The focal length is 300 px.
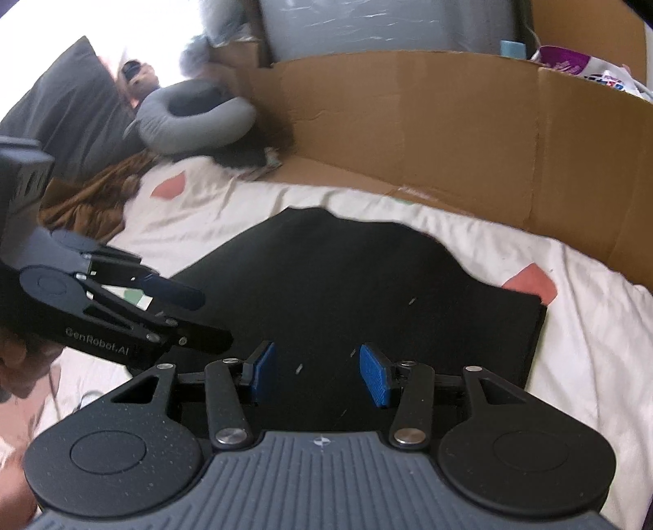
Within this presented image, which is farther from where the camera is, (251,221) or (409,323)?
(251,221)

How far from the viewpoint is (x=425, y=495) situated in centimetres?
4.0

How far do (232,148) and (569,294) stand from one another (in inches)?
24.84

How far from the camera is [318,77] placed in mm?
467

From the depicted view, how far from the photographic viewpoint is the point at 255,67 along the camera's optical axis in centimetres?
54.6

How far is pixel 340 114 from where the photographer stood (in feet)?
1.598

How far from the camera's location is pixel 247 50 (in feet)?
1.708

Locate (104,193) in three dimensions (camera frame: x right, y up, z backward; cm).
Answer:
(-44.7, 17.1, -49.0)

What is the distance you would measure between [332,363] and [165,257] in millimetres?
323

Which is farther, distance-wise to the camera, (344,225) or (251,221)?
(251,221)

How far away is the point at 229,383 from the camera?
0.080 meters

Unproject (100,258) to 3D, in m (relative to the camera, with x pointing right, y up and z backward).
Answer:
(-0.159, 0.014, -0.176)

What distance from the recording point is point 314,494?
0.137ft

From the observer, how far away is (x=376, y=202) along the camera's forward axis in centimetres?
41.0

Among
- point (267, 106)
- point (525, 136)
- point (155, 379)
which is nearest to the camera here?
point (155, 379)

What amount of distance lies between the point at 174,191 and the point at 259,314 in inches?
15.06

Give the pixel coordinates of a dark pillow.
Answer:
(69,102)

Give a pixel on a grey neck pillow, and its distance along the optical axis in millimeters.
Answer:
(196,118), 537 millimeters

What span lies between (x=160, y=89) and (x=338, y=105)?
1.592 feet
